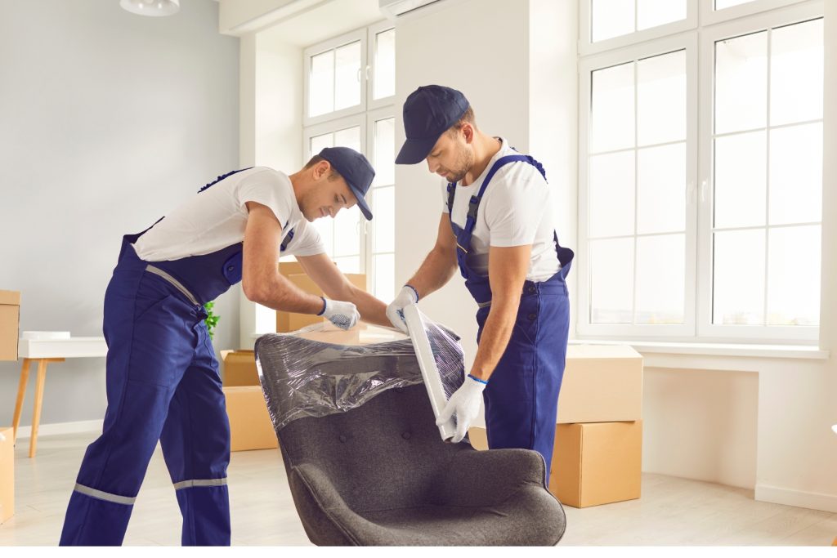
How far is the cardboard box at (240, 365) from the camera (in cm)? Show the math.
Endpoints: (221, 368), (256, 368)
Physical span ≈ 21.7 cm
Span in the image = 256 - 221 = 35 px
Focal length ≈ 780 px
Depth = focal length × physical span / span in the image = 780 × 21.7 / 35 = 483.6 cm
